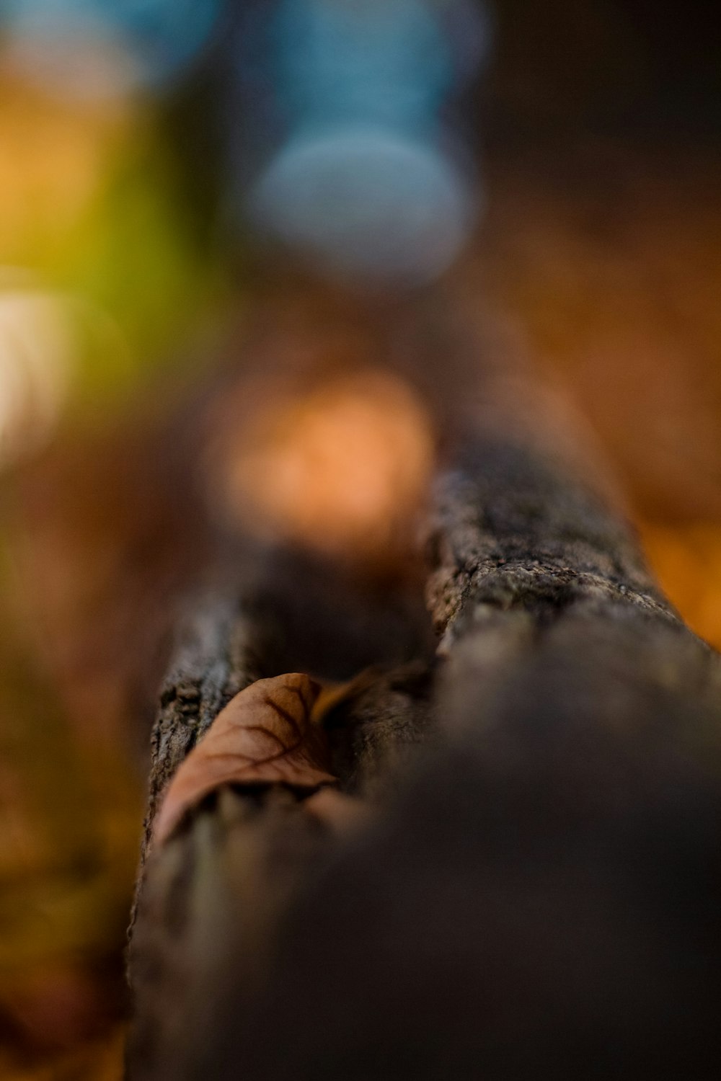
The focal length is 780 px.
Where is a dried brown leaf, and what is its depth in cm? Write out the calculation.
Pixel: (253, 746)
Edges: (156, 819), (320, 690)
Apparent size = √((320 − 156)² + (819 − 690)²) = 209 px
Real size ≈ 4.5 cm
Distance from the camera = focal length × real size / apparent size = 780 × 4.5 / 209 = 16.8 cm
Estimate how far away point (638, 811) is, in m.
0.14
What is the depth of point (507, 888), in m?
0.13
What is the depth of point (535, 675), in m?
0.15
